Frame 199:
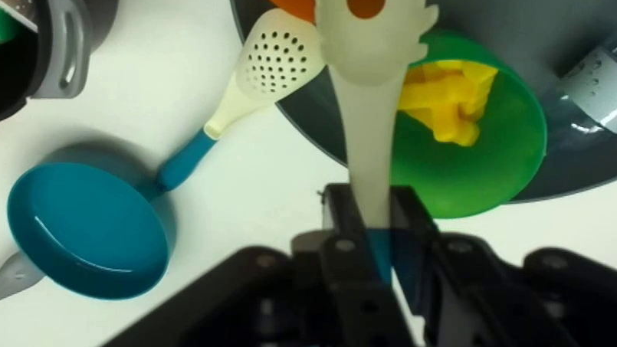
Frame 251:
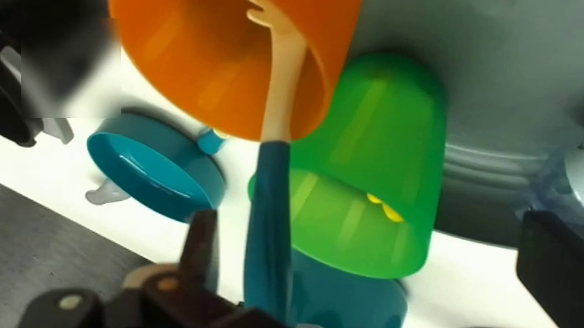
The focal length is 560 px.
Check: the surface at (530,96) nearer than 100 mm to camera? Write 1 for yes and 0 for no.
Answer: 0
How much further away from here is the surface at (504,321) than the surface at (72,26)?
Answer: 142 mm
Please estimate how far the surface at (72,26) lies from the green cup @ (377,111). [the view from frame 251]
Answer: 163 mm
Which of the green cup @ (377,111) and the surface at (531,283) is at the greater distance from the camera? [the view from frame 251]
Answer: the green cup @ (377,111)
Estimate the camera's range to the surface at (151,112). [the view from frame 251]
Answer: 394 mm
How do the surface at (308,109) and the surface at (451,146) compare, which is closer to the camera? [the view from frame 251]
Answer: the surface at (308,109)
